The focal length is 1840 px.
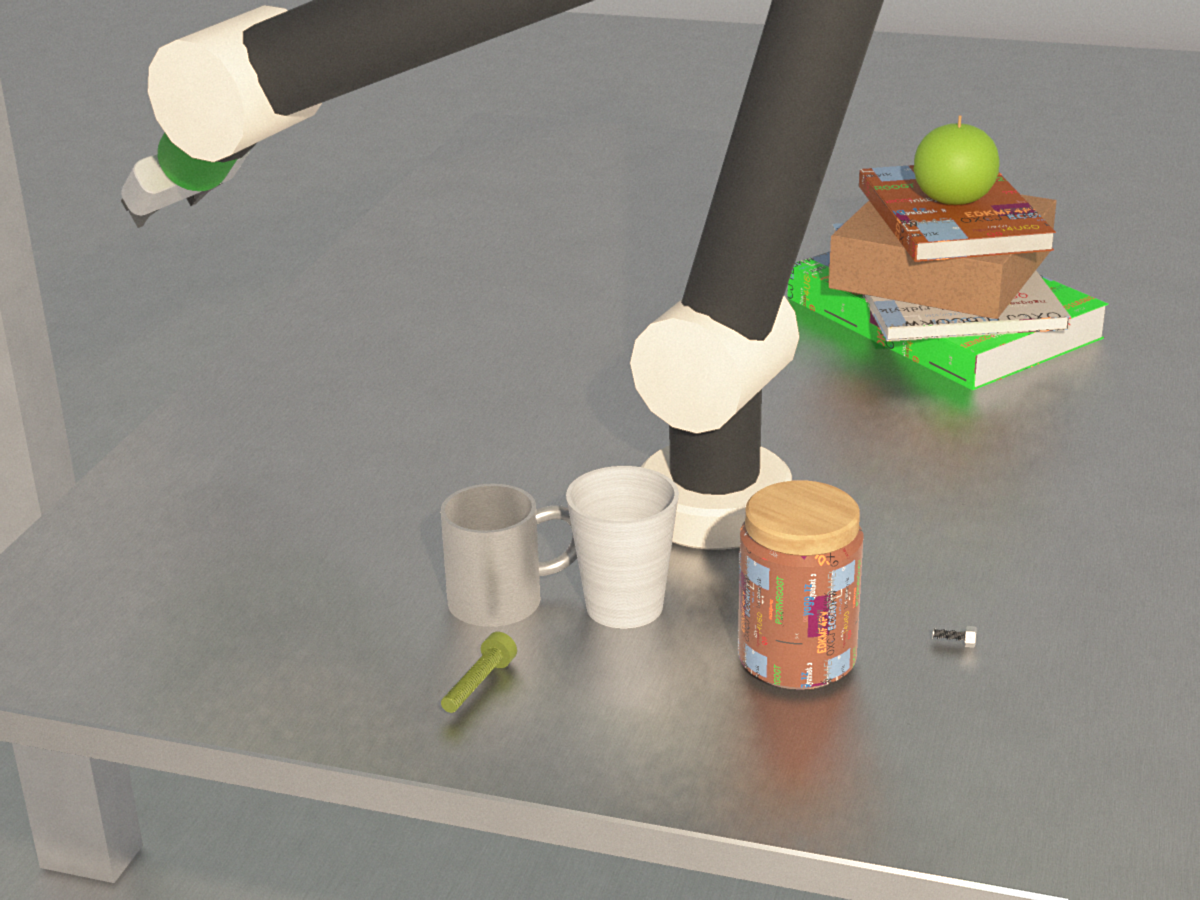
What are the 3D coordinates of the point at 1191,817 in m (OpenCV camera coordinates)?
(0.352, 0.219, 1.097)

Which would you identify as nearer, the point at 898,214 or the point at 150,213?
the point at 150,213

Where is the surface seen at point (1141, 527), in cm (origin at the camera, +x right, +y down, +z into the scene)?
(40.6, 5.8, 138.2)

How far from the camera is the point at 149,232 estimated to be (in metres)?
4.303

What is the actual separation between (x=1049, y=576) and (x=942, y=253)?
1.195 feet

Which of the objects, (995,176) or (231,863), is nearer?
(995,176)

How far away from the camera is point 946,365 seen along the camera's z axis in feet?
5.246

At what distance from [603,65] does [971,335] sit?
389.1 centimetres

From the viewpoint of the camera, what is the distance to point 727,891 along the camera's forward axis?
2.337 m

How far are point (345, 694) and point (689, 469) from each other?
0.313m

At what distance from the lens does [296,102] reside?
1.315m

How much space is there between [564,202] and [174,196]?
1.898 ft

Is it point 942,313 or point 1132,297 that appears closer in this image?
point 942,313

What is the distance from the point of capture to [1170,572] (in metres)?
1.328

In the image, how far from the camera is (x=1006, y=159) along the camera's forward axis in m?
2.066

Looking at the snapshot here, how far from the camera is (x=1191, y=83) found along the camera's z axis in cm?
507.9

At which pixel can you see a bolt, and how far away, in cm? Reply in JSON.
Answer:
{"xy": [491, 658], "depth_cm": 122.8}

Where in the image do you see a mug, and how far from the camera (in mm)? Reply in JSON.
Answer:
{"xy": [499, 558], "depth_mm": 1261}

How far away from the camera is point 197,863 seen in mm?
2404
